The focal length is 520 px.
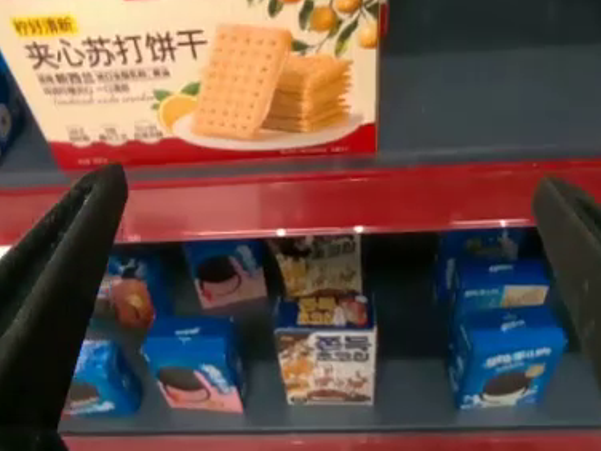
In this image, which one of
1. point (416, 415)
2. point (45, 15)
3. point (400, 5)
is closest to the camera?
point (45, 15)

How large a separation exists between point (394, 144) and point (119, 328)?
23.23 inches

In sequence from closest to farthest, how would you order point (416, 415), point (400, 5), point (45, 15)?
point (45, 15) → point (400, 5) → point (416, 415)

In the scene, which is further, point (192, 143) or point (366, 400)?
point (366, 400)

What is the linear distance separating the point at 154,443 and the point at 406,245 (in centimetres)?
46.1

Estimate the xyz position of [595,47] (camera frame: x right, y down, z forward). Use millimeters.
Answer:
(229, -139, 405)

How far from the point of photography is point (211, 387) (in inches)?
25.39

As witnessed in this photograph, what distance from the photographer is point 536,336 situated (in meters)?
0.561

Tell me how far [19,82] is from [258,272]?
1.668ft

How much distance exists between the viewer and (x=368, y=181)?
1.055ft

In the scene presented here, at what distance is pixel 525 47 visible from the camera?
41.1cm

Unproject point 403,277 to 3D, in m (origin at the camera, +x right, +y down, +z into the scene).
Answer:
(0.156, 0.078, 0.793)

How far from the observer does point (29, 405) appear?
0.083 meters

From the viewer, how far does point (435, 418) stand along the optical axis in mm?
657

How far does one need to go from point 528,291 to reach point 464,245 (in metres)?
0.094

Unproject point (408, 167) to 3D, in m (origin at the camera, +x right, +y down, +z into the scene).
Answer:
(0.066, -0.036, 0.320)

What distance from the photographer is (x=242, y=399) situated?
67.0 cm

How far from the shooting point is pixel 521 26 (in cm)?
43.3

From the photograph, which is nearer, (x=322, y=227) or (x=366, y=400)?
(x=322, y=227)

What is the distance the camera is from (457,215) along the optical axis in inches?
12.79

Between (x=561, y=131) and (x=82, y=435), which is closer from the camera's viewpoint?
(x=561, y=131)

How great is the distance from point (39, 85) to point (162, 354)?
0.397 m

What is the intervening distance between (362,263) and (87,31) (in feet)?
1.670
